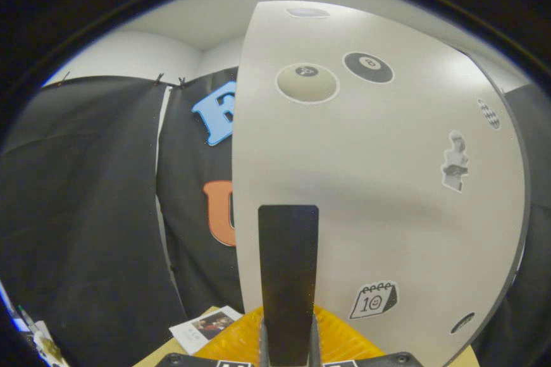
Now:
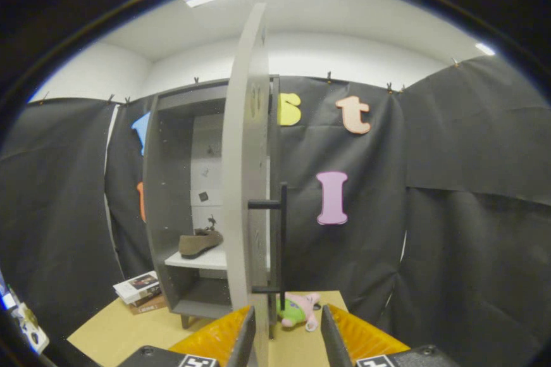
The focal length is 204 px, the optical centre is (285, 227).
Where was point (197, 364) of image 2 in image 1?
on the gripper
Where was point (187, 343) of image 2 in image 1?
on the gripper
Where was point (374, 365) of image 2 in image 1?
on the gripper
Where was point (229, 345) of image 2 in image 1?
on the gripper
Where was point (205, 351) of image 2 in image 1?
on the gripper
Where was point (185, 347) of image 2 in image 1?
on the gripper
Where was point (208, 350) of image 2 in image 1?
on the gripper
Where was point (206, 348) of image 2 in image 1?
on the gripper
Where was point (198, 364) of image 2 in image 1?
on the gripper
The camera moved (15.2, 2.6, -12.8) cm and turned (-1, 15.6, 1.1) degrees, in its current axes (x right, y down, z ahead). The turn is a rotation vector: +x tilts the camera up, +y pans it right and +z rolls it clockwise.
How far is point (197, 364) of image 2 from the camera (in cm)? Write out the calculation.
Match in image 1: it moves with the camera, so can't triangulate
Depth ~ 5.6 cm
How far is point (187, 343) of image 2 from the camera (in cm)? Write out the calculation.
Match in image 1: it moves with the camera, so can't triangulate
Depth ~ 7.8 cm
